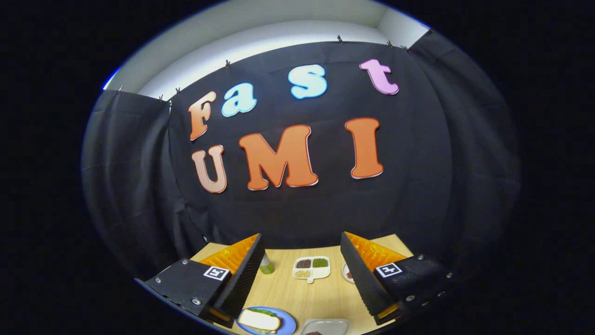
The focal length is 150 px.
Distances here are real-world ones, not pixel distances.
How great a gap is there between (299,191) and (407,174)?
1.791 feet

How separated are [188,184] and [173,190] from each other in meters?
0.169

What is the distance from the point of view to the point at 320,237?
77.3 centimetres

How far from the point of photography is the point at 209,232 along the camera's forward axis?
1020 millimetres

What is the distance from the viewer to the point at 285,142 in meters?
0.669

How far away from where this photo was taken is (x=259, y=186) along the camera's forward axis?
0.763 m

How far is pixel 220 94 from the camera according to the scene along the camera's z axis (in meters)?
0.670

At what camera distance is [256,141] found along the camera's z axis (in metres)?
0.693

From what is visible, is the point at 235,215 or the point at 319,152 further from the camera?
the point at 235,215

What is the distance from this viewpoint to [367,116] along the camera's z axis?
1.915 ft

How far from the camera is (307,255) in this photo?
0.665 meters

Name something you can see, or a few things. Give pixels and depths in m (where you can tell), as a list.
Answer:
- blue plate (287, 321)
- wooden table (307, 293)
- pale tray (325, 325)
- small plate (347, 273)
- small green-topped bottle (267, 265): 0.513 m
- white divided dish (311, 268): 0.539 m

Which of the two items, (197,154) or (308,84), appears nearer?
(308,84)

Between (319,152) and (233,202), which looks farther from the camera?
(233,202)

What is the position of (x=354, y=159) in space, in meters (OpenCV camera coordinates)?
(0.228, -0.070, 0.640)

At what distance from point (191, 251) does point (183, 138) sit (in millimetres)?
1005

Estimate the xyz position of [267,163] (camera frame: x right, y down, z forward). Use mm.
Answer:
(-165, -56, 715)

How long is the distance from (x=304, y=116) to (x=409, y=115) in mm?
508
